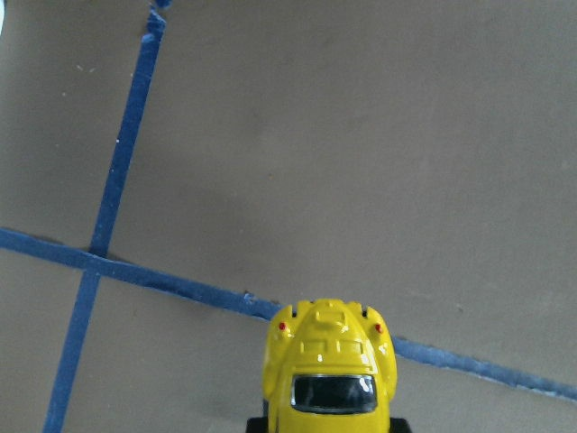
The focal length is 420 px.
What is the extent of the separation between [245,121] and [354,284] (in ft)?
0.341

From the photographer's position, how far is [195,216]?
8.72 inches

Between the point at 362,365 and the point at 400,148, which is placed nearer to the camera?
the point at 362,365

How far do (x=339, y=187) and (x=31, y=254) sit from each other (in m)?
0.168

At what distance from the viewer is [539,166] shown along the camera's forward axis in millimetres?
219

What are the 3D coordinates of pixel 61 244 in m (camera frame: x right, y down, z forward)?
(-0.121, 0.015, 0.222)

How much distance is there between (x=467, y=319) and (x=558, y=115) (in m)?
0.118

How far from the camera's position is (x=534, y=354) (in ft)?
0.715

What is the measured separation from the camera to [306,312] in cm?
14.3

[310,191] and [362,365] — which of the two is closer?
[362,365]

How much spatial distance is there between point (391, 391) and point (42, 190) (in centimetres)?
19.9

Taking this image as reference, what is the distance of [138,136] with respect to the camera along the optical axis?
0.222 meters

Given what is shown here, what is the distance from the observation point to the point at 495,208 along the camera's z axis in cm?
21.9

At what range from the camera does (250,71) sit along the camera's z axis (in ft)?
0.728

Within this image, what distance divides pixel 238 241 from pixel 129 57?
0.114m

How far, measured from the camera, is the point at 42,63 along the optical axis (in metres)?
0.223

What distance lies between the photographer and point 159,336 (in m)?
0.221

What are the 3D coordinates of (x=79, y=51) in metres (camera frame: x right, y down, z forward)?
(-0.112, -0.088, 0.223)

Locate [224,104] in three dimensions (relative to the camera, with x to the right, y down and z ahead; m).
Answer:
(-0.035, -0.059, 0.222)

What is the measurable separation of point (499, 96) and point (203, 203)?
6.54 inches
